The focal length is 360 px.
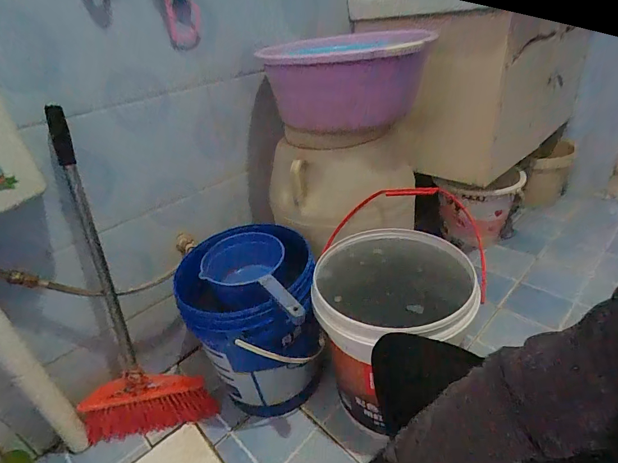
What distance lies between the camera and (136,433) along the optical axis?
0.84 meters

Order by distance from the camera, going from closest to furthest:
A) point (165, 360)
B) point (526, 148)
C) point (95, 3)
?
point (95, 3) → point (165, 360) → point (526, 148)

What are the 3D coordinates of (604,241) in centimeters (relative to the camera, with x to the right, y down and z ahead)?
(113.2, 3.7, 136.7)

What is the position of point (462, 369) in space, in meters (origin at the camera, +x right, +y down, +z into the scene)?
(0.200, 0.179, 0.463)

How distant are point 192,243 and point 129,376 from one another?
1.071 feet

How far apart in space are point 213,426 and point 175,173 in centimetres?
61.9

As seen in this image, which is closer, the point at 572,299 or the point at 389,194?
the point at 389,194

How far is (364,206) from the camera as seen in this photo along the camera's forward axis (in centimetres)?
81.2

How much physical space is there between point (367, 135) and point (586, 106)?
108.8cm

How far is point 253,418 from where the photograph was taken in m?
0.85

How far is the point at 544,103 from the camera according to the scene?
48.09 inches

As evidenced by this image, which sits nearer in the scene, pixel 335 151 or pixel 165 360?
pixel 335 151

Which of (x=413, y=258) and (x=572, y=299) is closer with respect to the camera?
(x=413, y=258)

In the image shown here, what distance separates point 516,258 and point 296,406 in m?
0.93

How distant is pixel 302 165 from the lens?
2.724 ft

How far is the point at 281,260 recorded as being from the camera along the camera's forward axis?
0.78 meters

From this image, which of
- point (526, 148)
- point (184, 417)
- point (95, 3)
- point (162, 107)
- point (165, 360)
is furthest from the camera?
point (526, 148)

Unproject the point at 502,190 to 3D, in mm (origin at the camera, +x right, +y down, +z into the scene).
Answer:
(635, -134, 1172)

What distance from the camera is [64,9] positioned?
60.3 centimetres

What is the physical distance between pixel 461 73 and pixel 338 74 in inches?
18.00

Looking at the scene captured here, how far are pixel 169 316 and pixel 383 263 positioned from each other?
1.974 ft

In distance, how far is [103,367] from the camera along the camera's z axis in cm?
87.0

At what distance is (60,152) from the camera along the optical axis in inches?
25.40
